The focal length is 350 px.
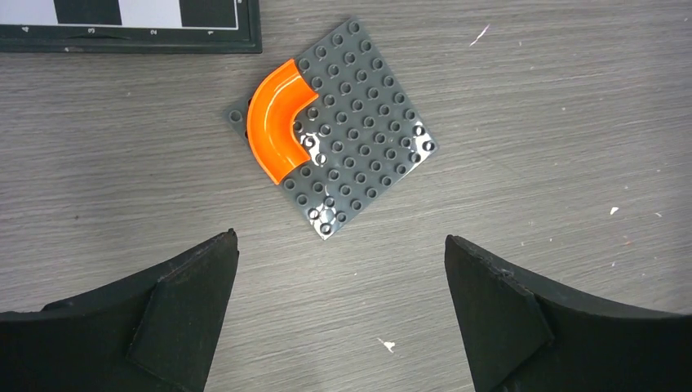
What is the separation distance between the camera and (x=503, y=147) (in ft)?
1.078

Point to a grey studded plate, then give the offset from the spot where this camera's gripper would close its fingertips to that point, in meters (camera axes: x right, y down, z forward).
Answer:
(359, 131), offset (0.014, -0.072, 0.136)

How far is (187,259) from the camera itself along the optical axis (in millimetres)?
110

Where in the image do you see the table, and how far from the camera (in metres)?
(340,238), 0.306 metres

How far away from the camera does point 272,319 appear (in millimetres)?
304

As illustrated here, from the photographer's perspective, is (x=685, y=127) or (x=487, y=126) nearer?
(x=487, y=126)

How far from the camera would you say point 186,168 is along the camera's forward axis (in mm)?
266

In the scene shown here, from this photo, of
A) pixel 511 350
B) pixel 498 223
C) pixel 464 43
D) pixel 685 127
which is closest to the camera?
pixel 511 350

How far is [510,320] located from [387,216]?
0.223 meters

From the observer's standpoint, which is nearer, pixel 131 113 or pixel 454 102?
pixel 131 113

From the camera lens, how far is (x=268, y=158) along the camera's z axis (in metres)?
0.253

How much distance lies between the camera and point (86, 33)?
220mm

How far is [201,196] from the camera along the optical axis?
0.272 m

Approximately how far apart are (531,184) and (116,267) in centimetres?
37.1

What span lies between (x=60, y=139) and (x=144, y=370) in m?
0.237

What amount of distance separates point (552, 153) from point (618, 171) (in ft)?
0.288

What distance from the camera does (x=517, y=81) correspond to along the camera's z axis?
32.0 centimetres

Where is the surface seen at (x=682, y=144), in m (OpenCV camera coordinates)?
(0.368, -0.058, 0.381)

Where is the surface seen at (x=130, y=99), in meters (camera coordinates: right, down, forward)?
(-0.153, -0.071, 0.249)
